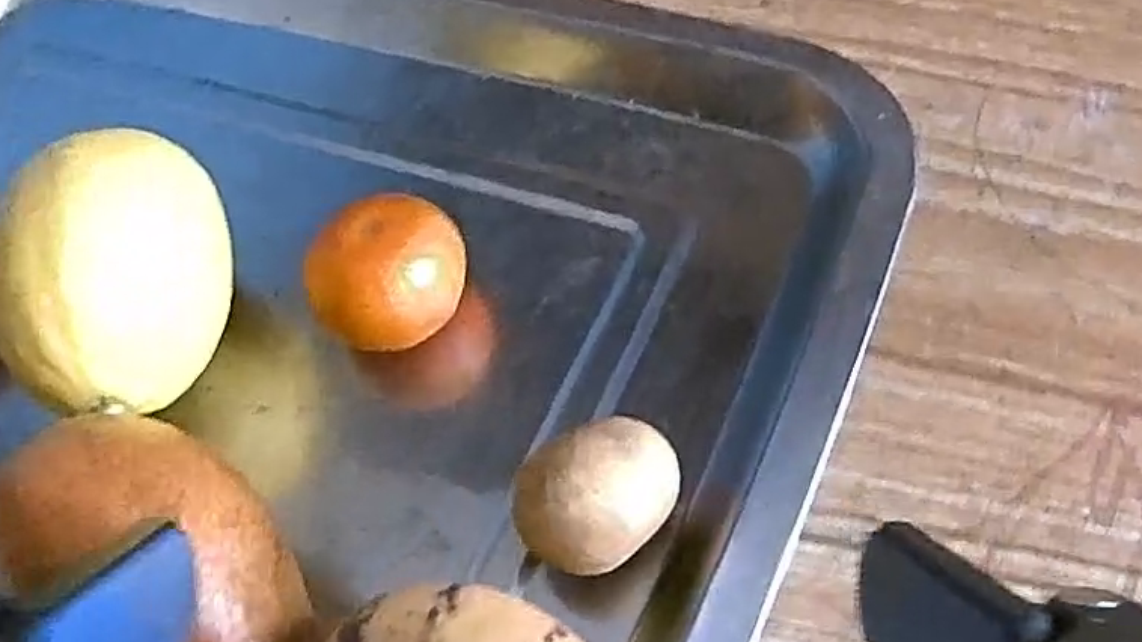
Input: To bring the tangerine located at (383,270) toward the large striped yellow melon-like fruit located at (107,243), should the gripper drag it leftward in the image?
Output: Yes
Input: With only leftward moves allowed in the camera's view, which of the large striped yellow melon-like fruit located at (107,243) or the tangerine located at (383,270) should be moved to close the gap between them?
Output: The tangerine
